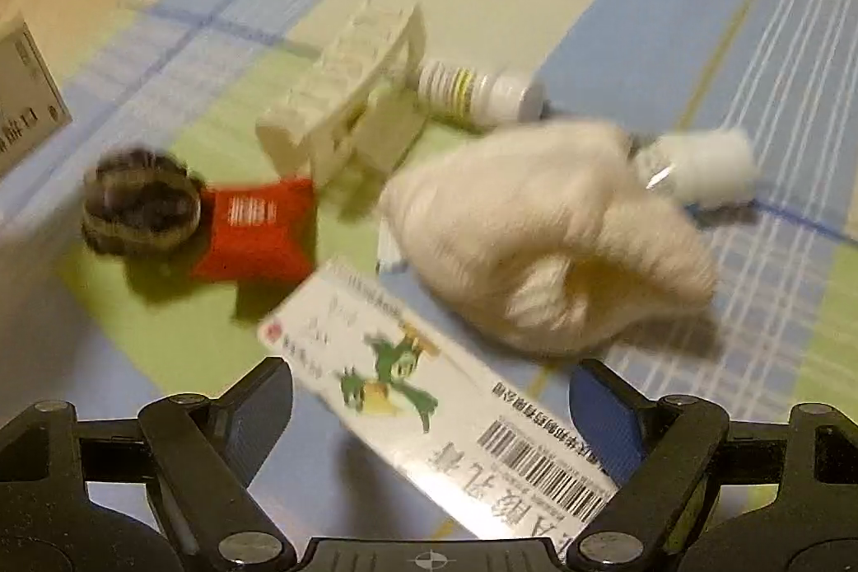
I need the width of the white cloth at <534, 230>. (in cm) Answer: About 6.9cm
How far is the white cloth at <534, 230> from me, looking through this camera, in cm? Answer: About 15.5cm
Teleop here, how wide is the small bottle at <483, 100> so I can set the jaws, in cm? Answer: About 2.2cm
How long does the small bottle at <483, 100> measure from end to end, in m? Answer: About 0.054m
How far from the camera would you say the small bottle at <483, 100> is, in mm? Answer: About 243mm
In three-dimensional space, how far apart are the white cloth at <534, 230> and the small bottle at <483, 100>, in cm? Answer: About 10.2cm
